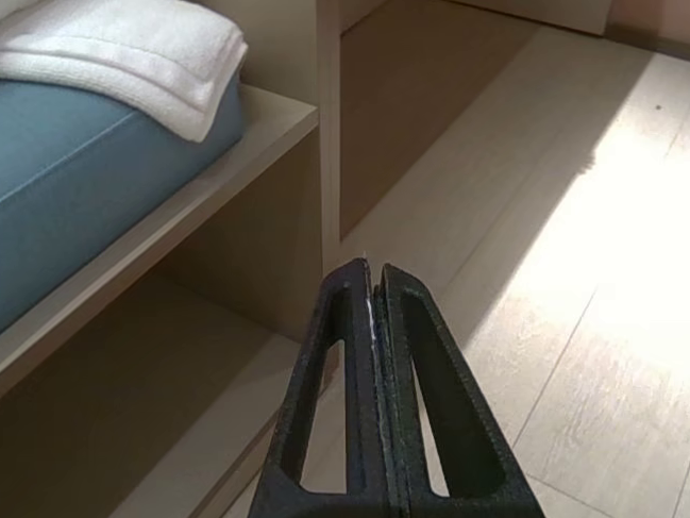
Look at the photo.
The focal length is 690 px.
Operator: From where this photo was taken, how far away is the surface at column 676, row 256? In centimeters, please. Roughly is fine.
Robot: roughly 114 cm
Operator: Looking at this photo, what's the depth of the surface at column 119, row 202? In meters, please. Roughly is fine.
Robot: roughly 0.49 m
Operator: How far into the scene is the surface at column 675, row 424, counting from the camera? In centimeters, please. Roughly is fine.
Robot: roughly 90 cm
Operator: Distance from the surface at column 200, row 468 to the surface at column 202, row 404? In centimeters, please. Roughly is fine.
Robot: roughly 9 cm
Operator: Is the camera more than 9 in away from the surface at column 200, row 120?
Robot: yes
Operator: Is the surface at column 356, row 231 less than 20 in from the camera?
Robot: no
